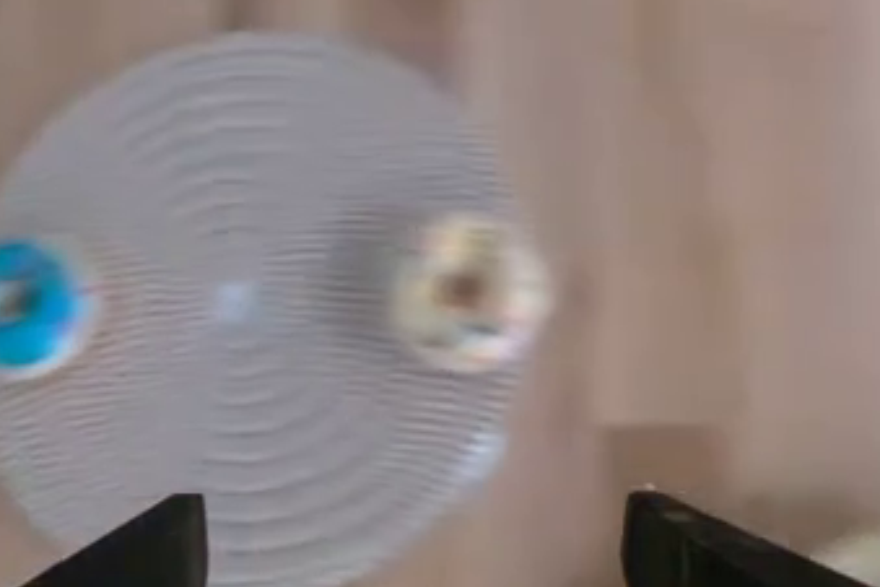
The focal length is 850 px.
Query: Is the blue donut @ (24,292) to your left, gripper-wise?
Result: Yes.
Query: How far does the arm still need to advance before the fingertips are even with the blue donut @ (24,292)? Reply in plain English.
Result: In the pointing direction, the distance still to close between the jaws and the blue donut @ (24,292) is 0.167m.
